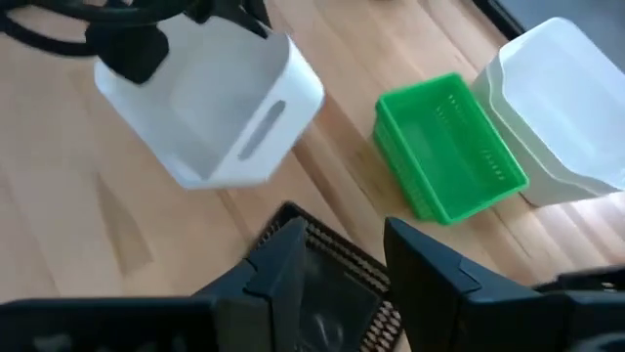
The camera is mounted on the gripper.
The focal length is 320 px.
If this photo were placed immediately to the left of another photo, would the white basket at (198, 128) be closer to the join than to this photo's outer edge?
no

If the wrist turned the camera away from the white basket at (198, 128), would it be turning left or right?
right

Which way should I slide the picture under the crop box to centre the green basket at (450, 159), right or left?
left

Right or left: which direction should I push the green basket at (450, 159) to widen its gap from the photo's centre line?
right

